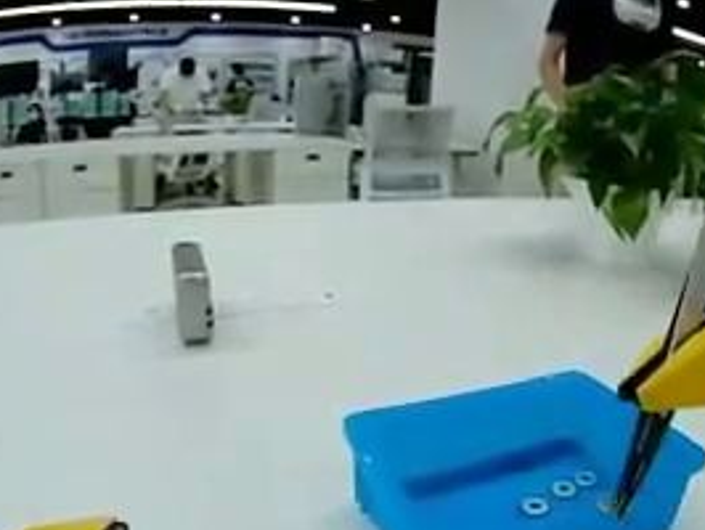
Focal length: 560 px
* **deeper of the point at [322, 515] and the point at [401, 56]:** the point at [401, 56]
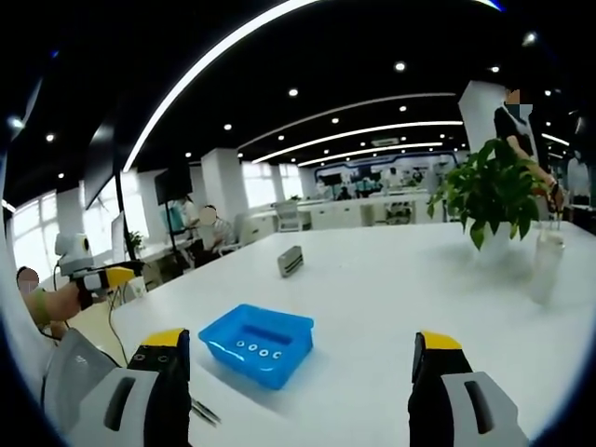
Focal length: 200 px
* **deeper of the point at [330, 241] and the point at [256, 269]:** the point at [330, 241]
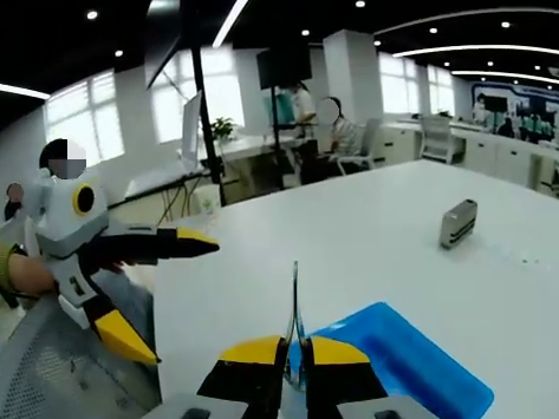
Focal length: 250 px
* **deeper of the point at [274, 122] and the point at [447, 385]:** the point at [274, 122]
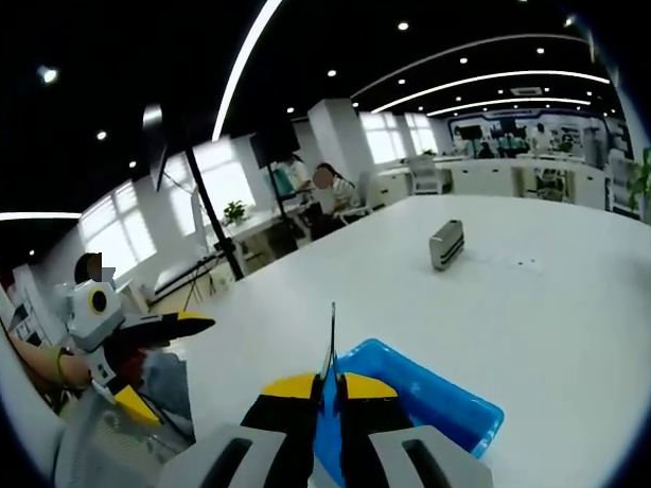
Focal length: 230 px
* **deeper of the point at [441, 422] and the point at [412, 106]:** the point at [412, 106]
